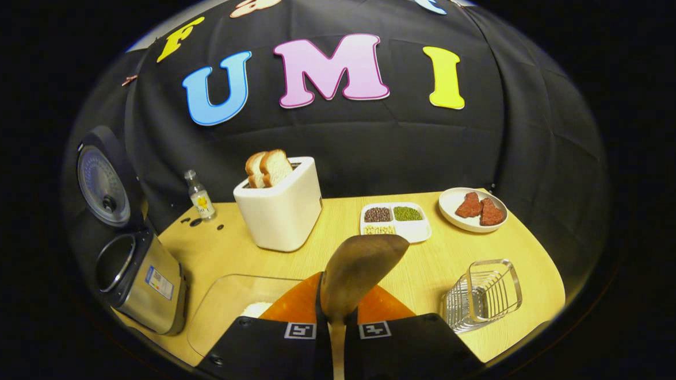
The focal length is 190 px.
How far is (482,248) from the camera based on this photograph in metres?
0.281

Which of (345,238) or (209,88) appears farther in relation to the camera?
(209,88)

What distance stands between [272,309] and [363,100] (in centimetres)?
61.0

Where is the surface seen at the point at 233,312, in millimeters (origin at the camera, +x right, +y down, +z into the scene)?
(-167, 223, 195)

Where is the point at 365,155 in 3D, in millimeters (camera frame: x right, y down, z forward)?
(93, -132, 605)

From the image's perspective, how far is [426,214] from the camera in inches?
16.97

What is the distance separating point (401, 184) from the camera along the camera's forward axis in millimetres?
656

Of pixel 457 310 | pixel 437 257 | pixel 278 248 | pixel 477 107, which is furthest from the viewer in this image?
pixel 477 107

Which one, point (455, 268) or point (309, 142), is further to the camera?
point (309, 142)

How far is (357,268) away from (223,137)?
0.694 meters

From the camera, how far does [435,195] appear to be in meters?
0.512

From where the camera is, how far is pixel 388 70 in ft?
1.545

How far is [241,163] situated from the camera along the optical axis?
60.4cm

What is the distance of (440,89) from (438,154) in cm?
28.3

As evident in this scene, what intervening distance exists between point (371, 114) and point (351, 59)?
233 millimetres

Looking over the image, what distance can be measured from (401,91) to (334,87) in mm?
223

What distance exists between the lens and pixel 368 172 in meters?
0.632

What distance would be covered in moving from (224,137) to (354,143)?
1.549 feet

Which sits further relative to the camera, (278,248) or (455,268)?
(278,248)

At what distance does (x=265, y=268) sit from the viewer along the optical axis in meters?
0.325

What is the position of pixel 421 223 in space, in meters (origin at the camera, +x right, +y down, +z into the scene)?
(0.194, 0.088, 0.387)

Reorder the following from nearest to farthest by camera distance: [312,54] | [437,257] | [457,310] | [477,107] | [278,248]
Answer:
1. [457,310]
2. [437,257]
3. [278,248]
4. [312,54]
5. [477,107]

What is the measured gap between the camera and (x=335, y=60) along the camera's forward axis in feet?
1.489
